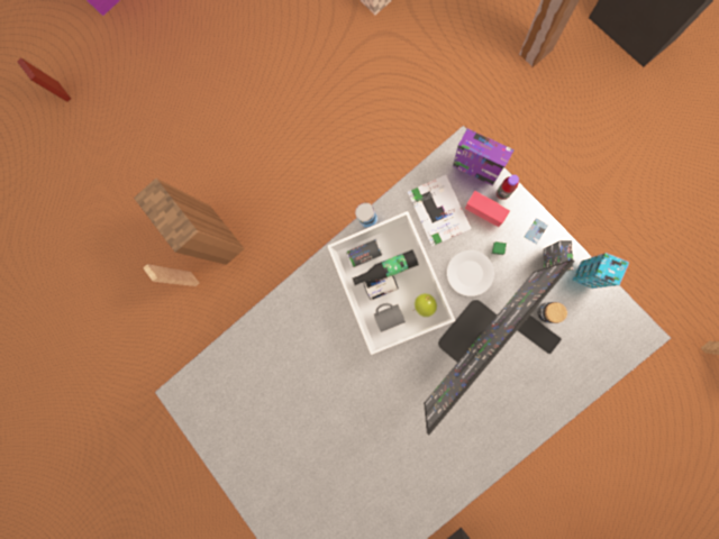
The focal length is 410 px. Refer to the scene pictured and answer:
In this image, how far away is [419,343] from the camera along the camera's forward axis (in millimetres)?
1480

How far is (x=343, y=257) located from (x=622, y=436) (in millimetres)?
1814

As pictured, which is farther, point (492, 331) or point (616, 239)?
point (616, 239)

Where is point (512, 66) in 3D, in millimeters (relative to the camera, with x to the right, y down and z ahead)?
(903, -1194, 2433)

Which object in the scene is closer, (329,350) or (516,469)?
(329,350)

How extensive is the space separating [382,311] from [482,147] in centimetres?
63.4

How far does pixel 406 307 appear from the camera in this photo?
1496 mm

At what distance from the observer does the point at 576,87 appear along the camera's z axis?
2372 mm

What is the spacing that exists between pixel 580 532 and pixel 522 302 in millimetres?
1771

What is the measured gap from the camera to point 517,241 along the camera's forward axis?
147.0 centimetres

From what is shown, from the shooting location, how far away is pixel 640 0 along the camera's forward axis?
6.784 ft

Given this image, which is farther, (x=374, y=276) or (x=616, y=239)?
(x=616, y=239)

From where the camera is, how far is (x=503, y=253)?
1.43m

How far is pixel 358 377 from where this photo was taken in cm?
149.6

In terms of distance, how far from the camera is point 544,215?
1.47 meters

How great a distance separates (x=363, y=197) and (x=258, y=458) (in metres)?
1.53

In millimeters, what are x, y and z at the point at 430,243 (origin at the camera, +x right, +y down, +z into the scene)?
(261, -96, 1509)
